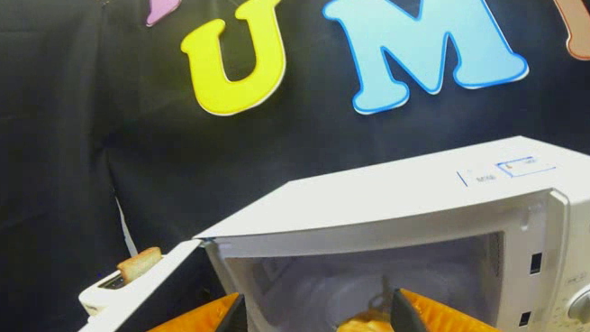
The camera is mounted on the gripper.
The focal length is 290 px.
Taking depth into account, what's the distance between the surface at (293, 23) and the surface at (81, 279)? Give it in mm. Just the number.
1016
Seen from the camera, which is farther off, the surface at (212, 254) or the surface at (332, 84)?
surface at (332, 84)
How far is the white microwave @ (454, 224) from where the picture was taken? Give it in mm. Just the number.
158
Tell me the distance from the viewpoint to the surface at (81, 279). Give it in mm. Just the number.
682
